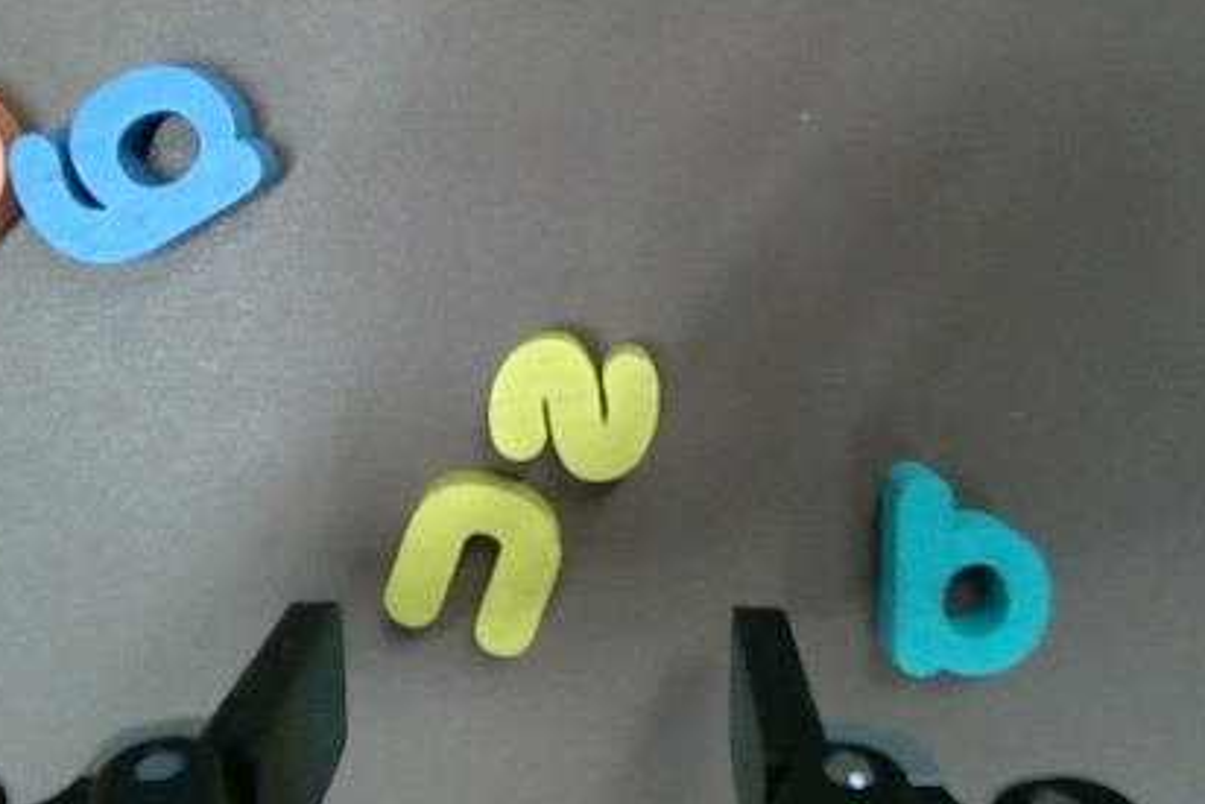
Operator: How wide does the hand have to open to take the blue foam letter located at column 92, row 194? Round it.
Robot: 1 inch.
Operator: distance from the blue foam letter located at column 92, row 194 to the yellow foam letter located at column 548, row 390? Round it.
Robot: 3 inches.
